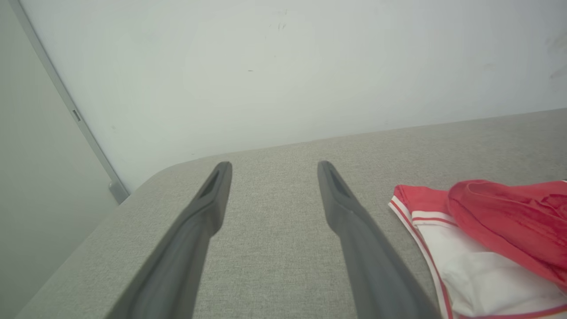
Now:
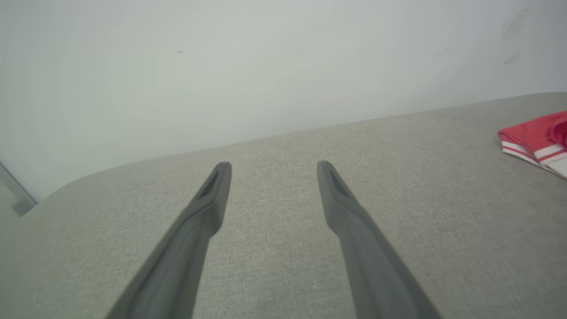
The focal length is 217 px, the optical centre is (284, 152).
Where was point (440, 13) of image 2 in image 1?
[480, 33]
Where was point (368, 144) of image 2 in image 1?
[407, 145]
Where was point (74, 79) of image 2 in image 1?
[168, 90]
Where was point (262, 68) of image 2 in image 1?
[316, 82]
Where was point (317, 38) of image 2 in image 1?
[364, 57]
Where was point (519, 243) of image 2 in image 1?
hidden
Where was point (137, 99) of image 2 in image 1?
[213, 106]
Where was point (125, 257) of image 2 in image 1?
[231, 210]
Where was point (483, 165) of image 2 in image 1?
[504, 163]
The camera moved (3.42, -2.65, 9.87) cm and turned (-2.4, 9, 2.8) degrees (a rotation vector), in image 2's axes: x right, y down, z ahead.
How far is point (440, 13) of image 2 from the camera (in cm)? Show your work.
In image 1: (480, 33)
Lens distortion: too large to triangulate
Depth: about 49.7 cm
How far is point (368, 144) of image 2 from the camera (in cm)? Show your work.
In image 1: (407, 145)
Lens distortion: small
Without the rotation = (407, 145) rotated by (2.4, -9, -2.8) degrees = (365, 132)
Parallax in y = 132 - 144 = -12 px
Pixels from centre = 132 - 152 = -20 px
Depth = (focal length * move down - pixels from centre * move ahead) / parallax = (217 * (-2.65) - (-20) * 9.87) / (-12) = (-575.05 - (-197.4)) / (-12) = -377.65 / (-12) = 31.5 cm
